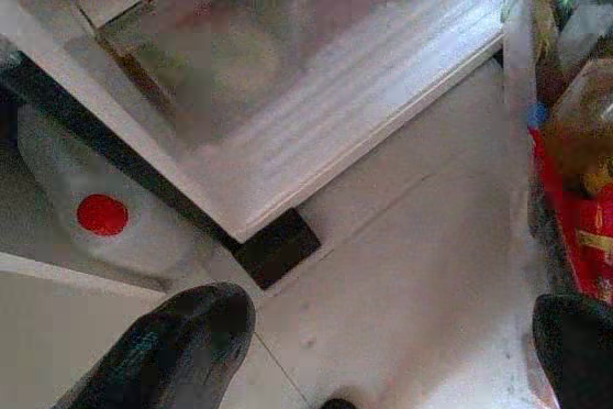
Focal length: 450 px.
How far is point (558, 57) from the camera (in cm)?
48.7
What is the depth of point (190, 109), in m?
0.55
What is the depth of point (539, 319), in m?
0.10
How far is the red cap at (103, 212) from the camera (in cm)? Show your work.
True size ≈ 4.3 cm
Endpoints: (94, 234), (111, 195)
Apparent size = sqrt((111 - 94)^2 + (234 - 195)^2) = 43 px
Depth = focal length * true size / apparent size = 450 * 4.3 / 43 = 45.0 cm
